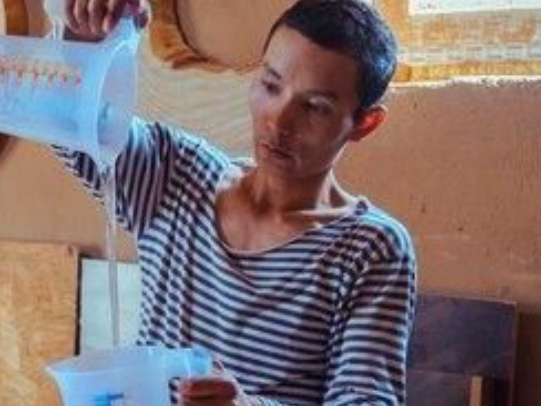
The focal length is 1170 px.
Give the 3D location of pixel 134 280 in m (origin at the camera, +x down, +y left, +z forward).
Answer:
(0.18, 0.31, 2.66)

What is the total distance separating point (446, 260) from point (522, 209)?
0.18 meters

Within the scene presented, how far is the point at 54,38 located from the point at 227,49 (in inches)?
43.4

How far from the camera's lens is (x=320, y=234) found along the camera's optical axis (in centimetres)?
165

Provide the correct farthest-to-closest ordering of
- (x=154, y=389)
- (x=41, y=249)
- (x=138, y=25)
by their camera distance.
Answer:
1. (x=41, y=249)
2. (x=138, y=25)
3. (x=154, y=389)

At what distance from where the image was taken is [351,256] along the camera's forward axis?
162cm

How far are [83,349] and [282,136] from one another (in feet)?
4.25

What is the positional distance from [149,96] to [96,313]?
0.54 meters

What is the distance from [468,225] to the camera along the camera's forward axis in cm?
238

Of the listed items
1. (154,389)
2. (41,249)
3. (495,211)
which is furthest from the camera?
(41,249)

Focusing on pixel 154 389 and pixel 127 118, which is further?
pixel 127 118

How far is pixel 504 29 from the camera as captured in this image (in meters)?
2.47

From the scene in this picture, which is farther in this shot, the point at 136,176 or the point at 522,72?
the point at 522,72

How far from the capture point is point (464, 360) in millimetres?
2299

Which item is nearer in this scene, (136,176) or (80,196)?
(136,176)

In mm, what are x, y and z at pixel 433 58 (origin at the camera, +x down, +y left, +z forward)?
(-309, -348, 2547)

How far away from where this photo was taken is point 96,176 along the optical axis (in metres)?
1.75

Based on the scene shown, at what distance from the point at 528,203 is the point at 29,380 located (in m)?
1.27

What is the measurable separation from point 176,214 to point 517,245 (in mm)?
852

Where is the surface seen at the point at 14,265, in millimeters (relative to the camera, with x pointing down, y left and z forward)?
(155, 638, 2864)

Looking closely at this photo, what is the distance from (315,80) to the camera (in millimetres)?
1614

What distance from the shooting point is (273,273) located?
1.65 meters

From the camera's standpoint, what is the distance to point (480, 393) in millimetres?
2215
